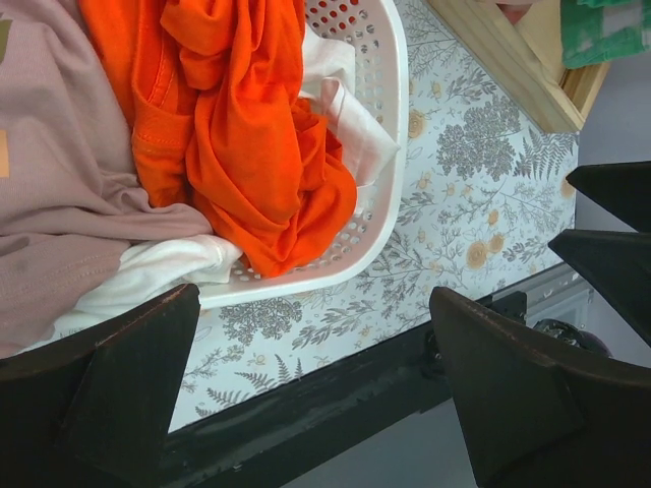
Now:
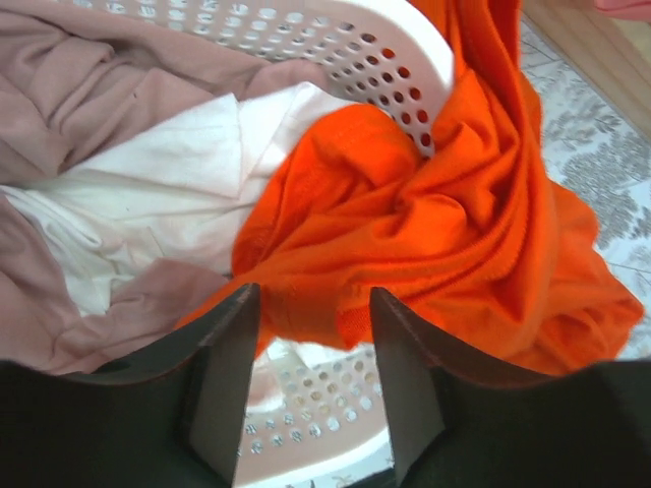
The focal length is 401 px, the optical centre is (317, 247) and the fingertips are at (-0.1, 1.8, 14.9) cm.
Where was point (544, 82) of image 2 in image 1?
[445, 53]
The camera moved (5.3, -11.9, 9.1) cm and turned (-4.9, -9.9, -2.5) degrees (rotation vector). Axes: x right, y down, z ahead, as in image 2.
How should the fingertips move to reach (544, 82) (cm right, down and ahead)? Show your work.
Match in image 1: (445, 53)
Lens distortion: small
Corrected for the turn = (445, 53) rotated by (4.9, 9.9, 2.5) degrees = (546, -1)
Shift in y = -1 − 82 = -83 px
Pixels from centre = -1 − 247 = -248 px
Depth = (focal length × move down − pixels from centre × move ahead) / shift = (401 × (-11.9) − (-248) × 9.1) / (-83) = (-4771.9 − (-2256.8)) / (-83) = -2515.1 / (-83) = 30.3 cm
Right of the camera ≈ 17.5 cm
Down from the camera ≈ -12.6 cm
From the fingertips = (right, down, depth) − fingertips = (17.5, -12.6, 30.3) − (-0.1, 1.8, 14.9) = (17.6, -14.4, 15.4) cm
Between the fingers? no
